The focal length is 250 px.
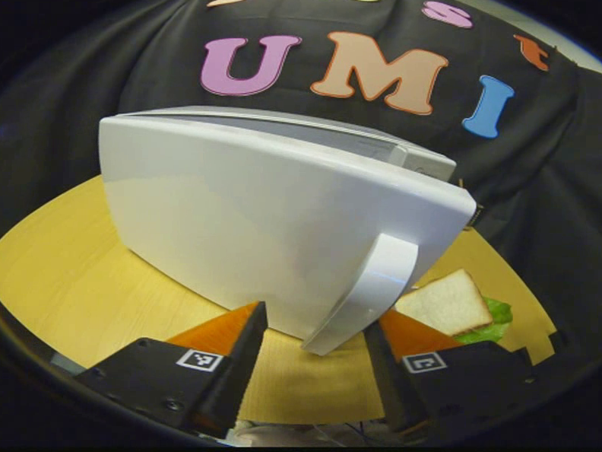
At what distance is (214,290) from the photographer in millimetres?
235

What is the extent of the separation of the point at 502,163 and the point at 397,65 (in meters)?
0.504

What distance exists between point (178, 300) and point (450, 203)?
0.299m

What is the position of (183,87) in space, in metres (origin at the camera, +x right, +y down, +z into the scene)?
(-0.392, -0.499, 0.600)

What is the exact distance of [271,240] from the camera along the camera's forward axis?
14.6cm

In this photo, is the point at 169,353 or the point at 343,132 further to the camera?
the point at 343,132

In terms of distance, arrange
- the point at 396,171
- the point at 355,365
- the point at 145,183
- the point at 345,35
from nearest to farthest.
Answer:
the point at 396,171 → the point at 145,183 → the point at 355,365 → the point at 345,35

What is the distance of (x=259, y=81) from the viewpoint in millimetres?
576

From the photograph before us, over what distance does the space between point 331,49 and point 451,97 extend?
0.385m

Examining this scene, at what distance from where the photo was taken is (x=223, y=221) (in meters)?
0.154

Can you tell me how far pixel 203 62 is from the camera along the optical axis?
552 millimetres

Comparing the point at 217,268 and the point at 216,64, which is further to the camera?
the point at 216,64

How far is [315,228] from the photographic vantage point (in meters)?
0.126

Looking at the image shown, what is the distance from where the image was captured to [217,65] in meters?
0.551

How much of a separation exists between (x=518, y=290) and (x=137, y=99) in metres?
1.271

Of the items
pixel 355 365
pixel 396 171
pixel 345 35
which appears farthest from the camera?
pixel 345 35

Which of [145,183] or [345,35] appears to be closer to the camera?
[145,183]

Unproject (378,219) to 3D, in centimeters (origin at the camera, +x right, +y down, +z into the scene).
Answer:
(3.6, -0.3, 10.8)

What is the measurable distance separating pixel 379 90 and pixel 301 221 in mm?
655

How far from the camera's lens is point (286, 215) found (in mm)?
128

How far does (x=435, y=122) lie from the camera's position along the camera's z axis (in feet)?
1.924

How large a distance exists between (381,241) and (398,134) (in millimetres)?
666

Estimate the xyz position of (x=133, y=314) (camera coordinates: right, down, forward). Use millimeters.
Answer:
(-202, 121, 221)
